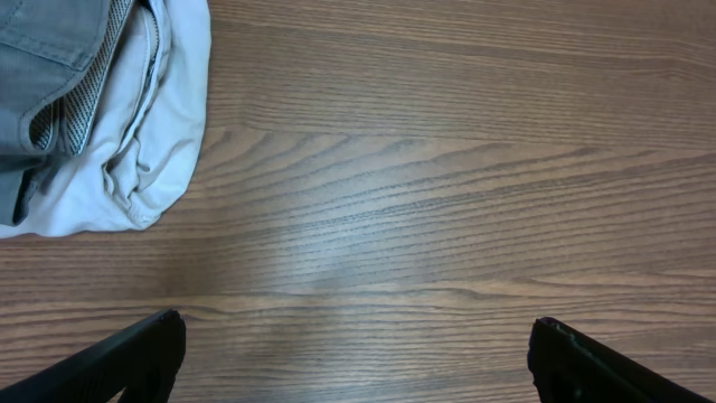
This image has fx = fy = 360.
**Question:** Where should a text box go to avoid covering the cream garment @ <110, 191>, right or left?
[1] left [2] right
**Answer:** [2] right

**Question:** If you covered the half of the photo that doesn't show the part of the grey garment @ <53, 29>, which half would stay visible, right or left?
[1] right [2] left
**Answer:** [2] left

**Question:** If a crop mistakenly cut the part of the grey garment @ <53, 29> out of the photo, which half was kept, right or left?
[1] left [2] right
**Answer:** [2] right

